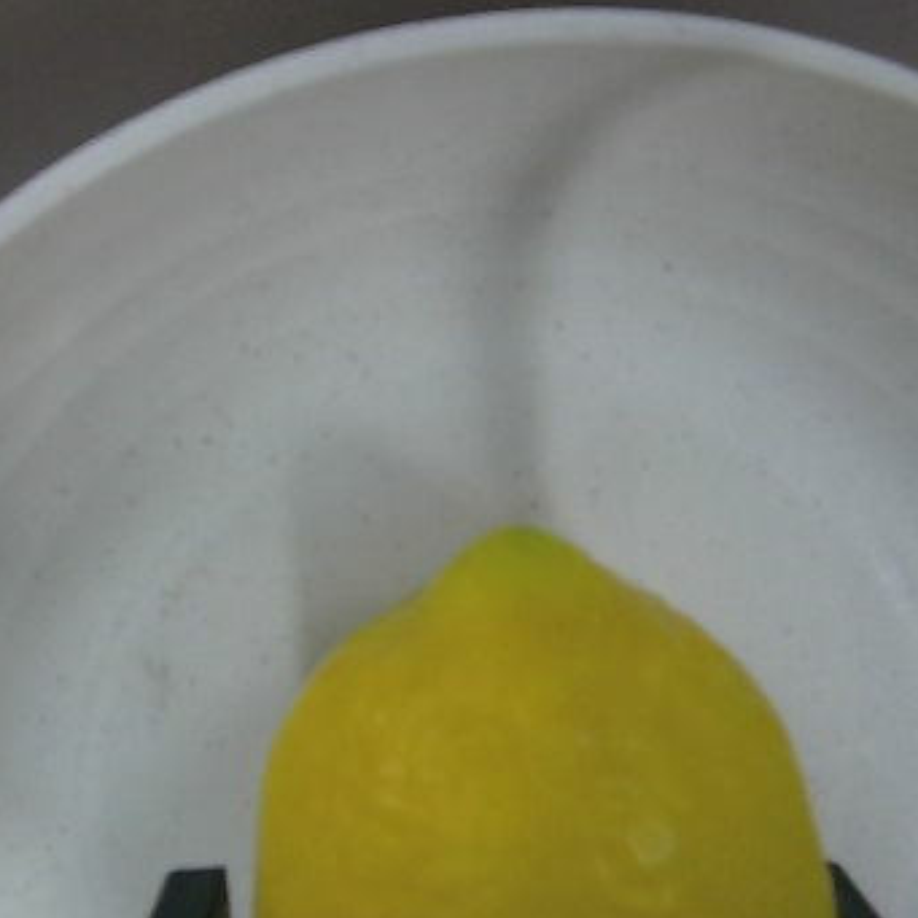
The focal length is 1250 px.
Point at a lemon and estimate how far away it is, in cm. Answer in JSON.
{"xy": [523, 878], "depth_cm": 11.2}
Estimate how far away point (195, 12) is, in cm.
14.2
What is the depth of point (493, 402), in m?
0.152
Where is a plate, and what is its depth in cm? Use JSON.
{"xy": [216, 502], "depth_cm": 15.3}
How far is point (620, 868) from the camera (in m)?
0.112
